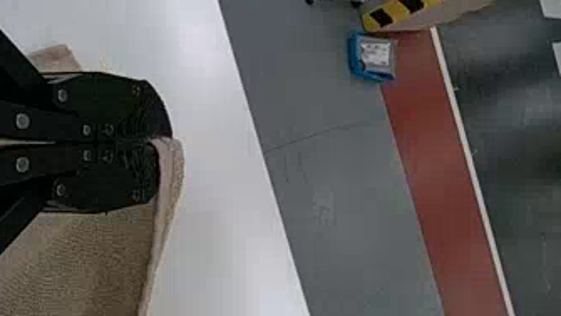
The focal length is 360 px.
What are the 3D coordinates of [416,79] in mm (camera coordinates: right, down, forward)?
(907, -527, 2367)

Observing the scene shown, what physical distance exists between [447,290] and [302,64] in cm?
163.3

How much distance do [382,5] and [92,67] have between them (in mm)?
1893

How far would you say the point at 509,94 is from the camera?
11.589ft

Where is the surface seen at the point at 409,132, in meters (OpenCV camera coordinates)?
(0.797, -0.156, 2.207)

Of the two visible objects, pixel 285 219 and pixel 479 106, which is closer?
pixel 285 219

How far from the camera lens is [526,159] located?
353.6 cm

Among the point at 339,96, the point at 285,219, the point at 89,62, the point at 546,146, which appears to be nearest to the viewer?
the point at 89,62

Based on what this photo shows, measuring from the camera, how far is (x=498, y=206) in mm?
2883

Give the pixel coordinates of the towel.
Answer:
[71,270]

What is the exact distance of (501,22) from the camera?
148.59 inches

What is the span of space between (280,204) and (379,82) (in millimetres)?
1021

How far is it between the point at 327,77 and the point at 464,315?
5.728 ft

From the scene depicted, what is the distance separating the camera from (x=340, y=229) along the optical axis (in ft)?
5.557

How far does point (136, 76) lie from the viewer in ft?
1.232

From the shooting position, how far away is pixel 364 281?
1.737 m

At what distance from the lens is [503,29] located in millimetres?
3765

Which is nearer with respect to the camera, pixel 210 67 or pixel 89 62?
pixel 89 62
